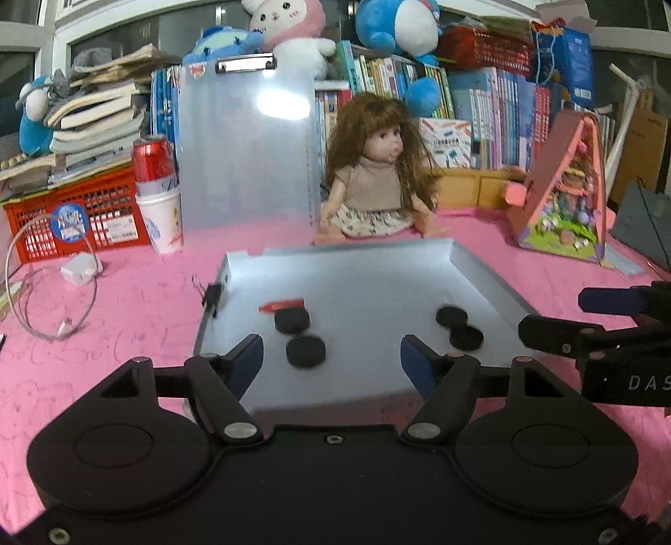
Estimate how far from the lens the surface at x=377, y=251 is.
39.4 cm
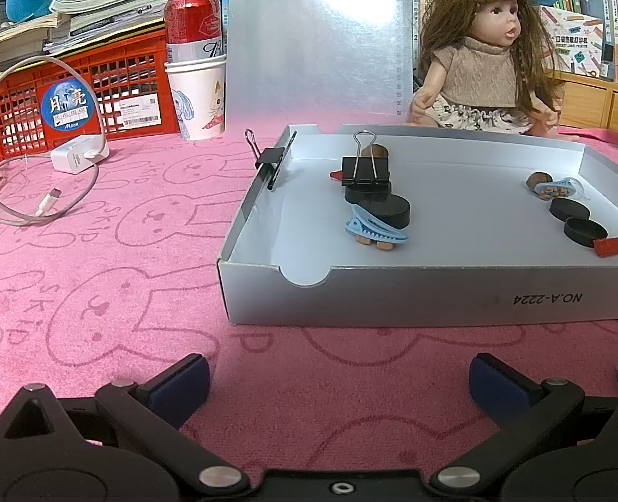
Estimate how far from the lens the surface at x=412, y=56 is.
43.2 cm
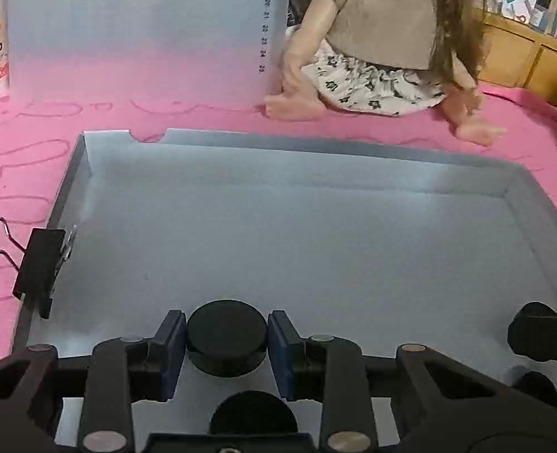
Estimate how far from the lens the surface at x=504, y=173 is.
27.4 cm
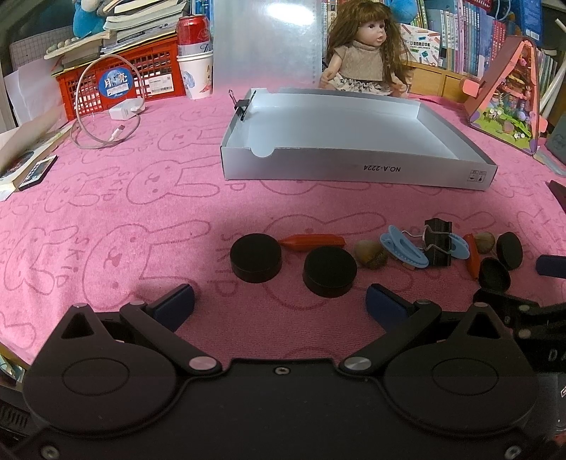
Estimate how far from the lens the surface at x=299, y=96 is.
39.6 cm
